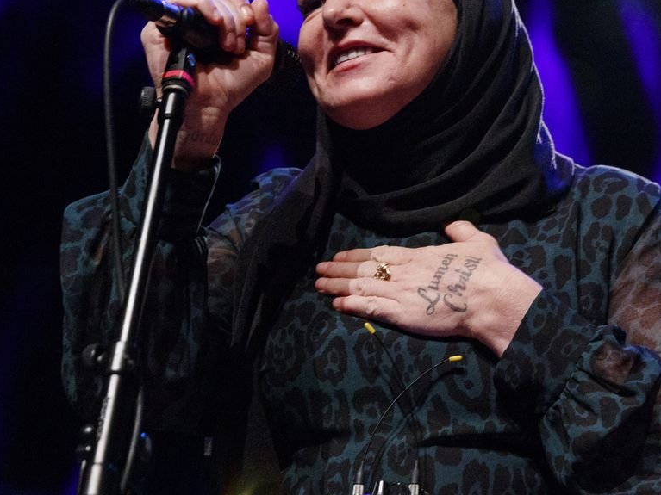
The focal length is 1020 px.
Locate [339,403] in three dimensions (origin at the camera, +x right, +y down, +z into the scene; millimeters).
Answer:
(15, 239, 1580)

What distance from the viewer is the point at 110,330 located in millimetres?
1615

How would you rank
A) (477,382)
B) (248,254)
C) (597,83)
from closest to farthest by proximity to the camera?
(477,382) < (248,254) < (597,83)

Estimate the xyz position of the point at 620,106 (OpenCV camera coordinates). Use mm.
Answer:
(799, -388, 2764)

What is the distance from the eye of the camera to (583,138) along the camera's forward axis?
2770 mm

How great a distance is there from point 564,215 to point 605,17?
1389 mm

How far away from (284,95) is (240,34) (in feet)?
0.78

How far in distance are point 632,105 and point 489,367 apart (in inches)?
58.0

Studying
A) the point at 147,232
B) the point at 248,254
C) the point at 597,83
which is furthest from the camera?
the point at 597,83

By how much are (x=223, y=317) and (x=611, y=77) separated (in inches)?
59.1

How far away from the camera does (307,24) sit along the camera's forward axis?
1.82 m

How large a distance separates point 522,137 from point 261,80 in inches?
17.9

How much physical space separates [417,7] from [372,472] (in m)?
0.79

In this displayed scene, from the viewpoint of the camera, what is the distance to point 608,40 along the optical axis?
2.83 m

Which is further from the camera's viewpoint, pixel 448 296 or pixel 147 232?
pixel 448 296

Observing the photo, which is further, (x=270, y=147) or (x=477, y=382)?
(x=270, y=147)

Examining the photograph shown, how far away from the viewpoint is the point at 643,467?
4.53 feet

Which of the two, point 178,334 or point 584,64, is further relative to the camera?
point 584,64

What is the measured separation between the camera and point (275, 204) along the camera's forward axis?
5.98 feet

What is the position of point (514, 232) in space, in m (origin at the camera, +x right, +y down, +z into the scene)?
(0.30, -0.02, 1.67)

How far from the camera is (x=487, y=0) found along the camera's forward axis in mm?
1790

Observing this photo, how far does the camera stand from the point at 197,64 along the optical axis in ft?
5.30

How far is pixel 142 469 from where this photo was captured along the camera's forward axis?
121 centimetres
